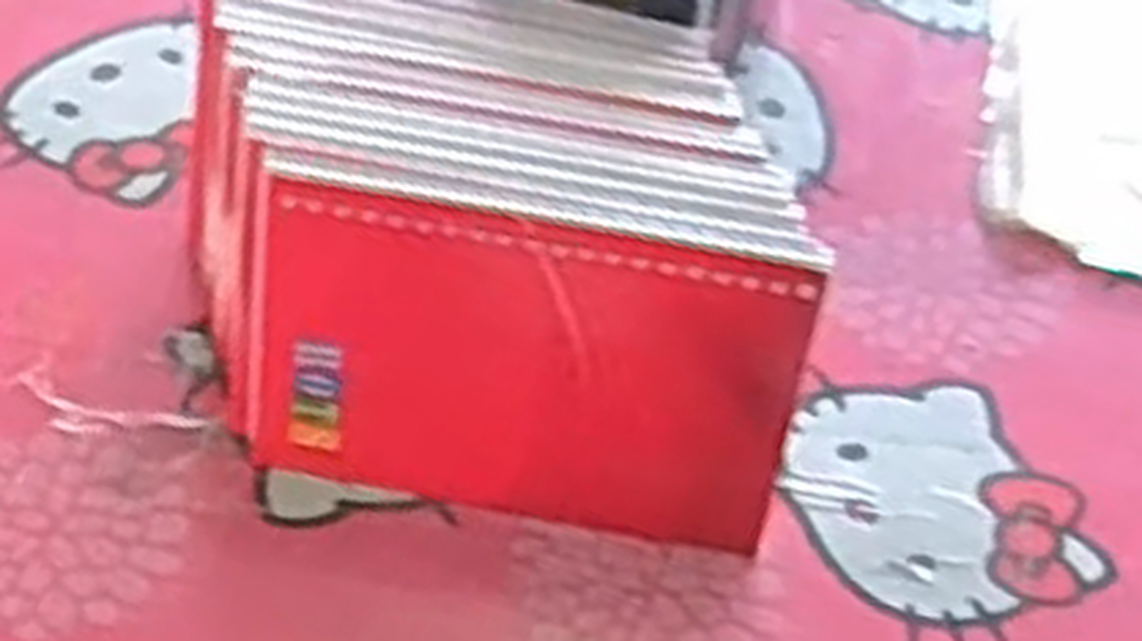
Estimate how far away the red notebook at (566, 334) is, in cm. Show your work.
Opposite edges: (250, 309), (793, 417)
Physical size ≈ 13.4 cm
Size in the image = √((793 - 250)² + (417 - 309)²) = 554 px
Focal length ≈ 1780 px
Distance = focal length × physical size / size in the image = 1780 × 13.4 / 554 = 43.1 cm
